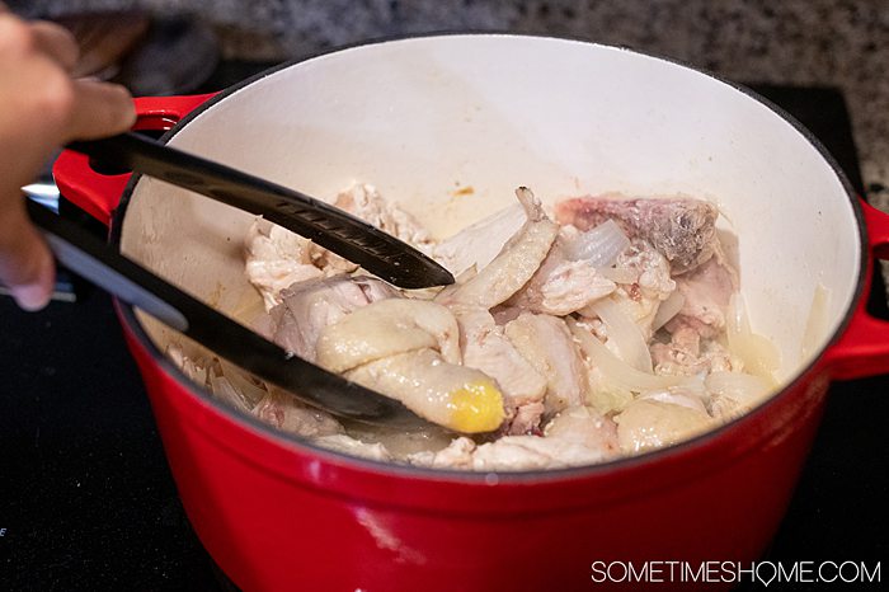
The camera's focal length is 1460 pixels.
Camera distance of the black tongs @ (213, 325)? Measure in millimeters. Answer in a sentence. In this image, the depth of the black tongs @ (213, 325) is roughly 482 millimeters.
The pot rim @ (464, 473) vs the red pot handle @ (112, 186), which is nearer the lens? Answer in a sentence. Of the pot rim @ (464, 473) and the red pot handle @ (112, 186), the lower depth value goes to the pot rim.
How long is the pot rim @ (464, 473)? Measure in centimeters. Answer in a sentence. At full length, the pot rim @ (464, 473) measures close to 22.8 centimeters.
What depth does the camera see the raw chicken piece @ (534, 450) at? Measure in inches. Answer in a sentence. In camera coordinates, the raw chicken piece @ (534, 450) has a depth of 20.1 inches.
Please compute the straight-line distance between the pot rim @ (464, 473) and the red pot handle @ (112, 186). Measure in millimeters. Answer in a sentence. The vector from the pot rim @ (464, 473) to the red pot handle @ (112, 186) has a length of 199 millimeters.
